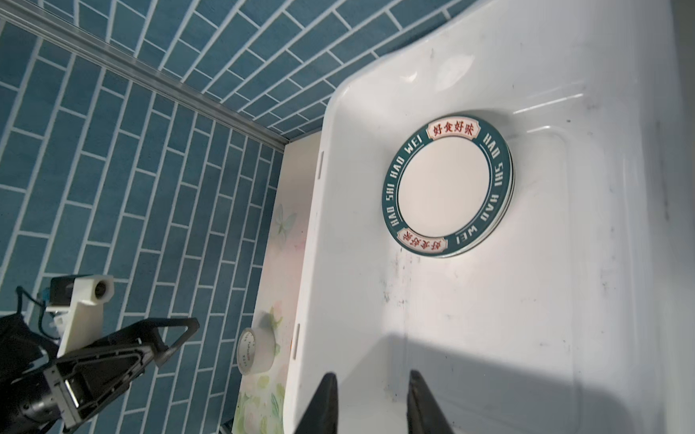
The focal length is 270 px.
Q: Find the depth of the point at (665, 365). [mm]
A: 115
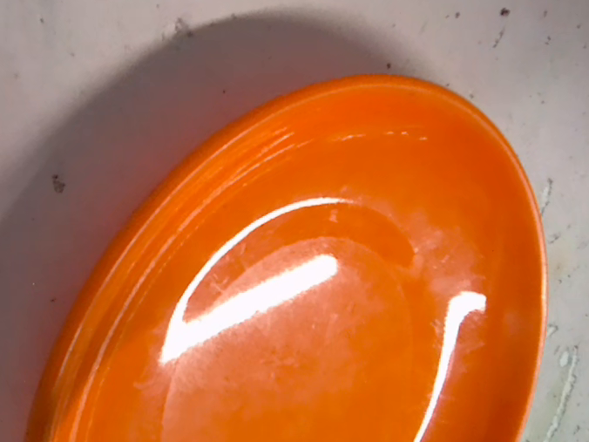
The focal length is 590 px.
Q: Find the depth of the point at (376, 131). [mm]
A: 132
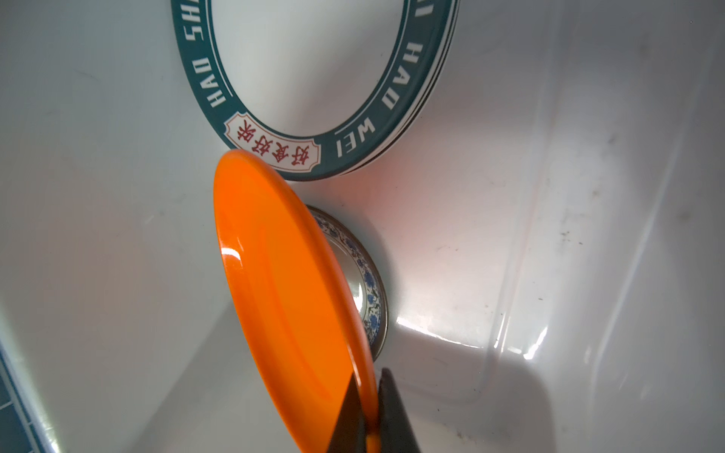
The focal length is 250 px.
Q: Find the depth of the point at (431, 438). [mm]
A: 214
